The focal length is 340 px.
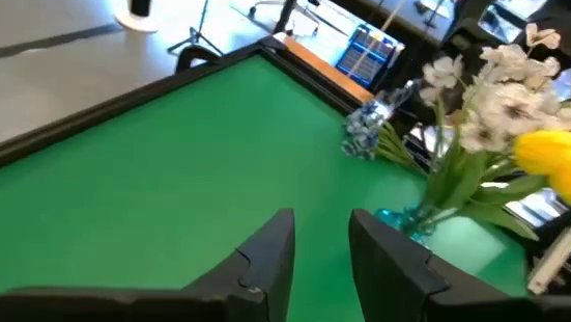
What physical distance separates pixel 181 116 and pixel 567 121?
0.50 m

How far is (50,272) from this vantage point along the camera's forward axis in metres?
0.34

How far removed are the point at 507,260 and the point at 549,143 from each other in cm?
53.0

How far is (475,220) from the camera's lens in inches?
27.95

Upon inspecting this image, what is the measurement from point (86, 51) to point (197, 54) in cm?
170.6

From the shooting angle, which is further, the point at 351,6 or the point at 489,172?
the point at 351,6

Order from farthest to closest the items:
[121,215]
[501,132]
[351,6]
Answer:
[351,6], [121,215], [501,132]

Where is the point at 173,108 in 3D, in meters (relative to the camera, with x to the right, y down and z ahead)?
(-0.191, -0.089, 0.572)

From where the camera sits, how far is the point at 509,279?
0.62 metres

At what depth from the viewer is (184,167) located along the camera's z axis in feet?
1.63

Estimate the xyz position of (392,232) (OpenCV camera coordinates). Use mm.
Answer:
(28, 19, 89)

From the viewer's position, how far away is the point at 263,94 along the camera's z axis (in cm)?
71.0

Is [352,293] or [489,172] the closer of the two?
[489,172]

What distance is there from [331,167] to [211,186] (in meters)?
0.24

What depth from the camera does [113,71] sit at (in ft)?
6.39

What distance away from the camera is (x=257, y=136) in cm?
60.8

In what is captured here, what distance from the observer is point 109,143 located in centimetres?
47.3

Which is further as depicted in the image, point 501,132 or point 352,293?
point 352,293

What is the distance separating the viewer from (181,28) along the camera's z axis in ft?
8.37

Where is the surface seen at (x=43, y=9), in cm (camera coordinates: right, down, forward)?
(-150.9, -93.8, 206.5)

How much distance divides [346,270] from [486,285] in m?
0.45

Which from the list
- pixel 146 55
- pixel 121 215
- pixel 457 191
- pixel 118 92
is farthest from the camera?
pixel 146 55

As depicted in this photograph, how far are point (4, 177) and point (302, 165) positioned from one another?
1.378 feet
